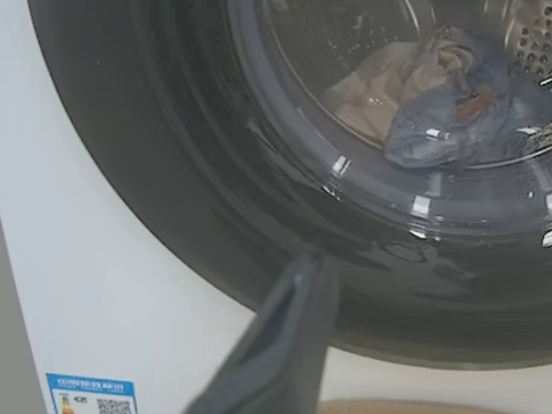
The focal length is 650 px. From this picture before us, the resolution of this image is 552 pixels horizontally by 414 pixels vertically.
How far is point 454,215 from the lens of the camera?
41.0 cm

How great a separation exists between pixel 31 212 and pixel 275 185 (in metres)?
0.165

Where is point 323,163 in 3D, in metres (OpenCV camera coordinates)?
(0.030, -0.027, 0.419)

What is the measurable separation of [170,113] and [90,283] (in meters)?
0.170

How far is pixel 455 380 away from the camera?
1.611ft

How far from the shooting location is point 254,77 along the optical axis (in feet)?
1.299

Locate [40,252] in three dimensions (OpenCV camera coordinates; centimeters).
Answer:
(-14.9, 2.9, 49.0)

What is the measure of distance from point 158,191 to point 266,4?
0.123 meters

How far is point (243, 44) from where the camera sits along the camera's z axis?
385mm

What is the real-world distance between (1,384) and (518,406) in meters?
0.489

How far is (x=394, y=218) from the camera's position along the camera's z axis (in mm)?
408

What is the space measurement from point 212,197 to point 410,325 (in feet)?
0.473

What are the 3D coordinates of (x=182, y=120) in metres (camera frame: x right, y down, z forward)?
(-0.049, -0.048, 0.384)

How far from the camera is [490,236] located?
0.397 meters

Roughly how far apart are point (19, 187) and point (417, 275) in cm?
25.4

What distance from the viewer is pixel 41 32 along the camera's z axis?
355mm

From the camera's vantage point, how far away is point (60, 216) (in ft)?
1.537

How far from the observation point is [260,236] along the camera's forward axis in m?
0.409
